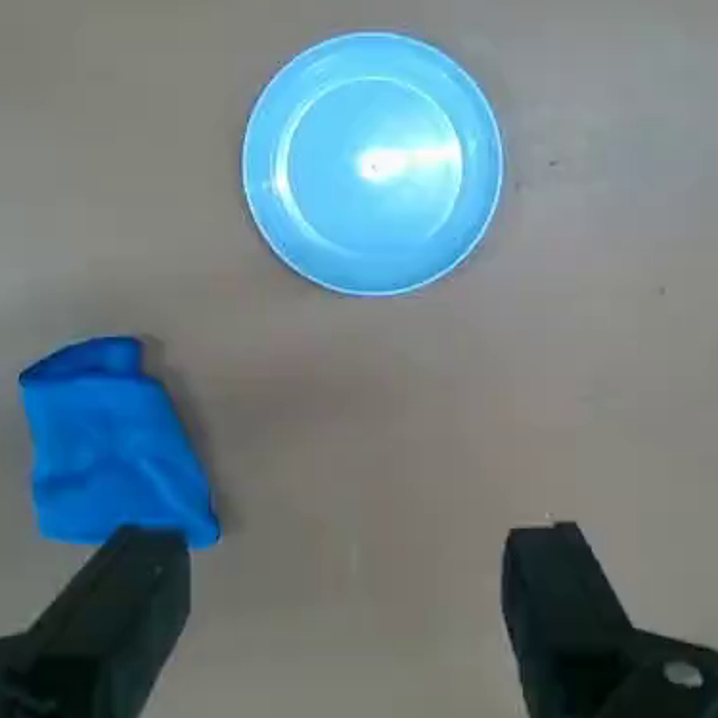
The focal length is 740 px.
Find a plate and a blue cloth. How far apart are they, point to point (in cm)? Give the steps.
Plate: pixel (374, 150), depth ~ 57.7 cm
Blue cloth: pixel (117, 466), depth ~ 58.5 cm
Gap in the image plane ~ 32.1 cm
Depth gap = 58.5 - 57.7 = 0.8 cm
Straight-line distance = sqrt(gap in the image plane**2 + depth gap**2) = sqrt(32.1**2 + 0.8**2) = 32.1 cm
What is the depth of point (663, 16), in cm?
56.8
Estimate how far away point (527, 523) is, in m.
0.628
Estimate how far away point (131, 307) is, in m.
0.601
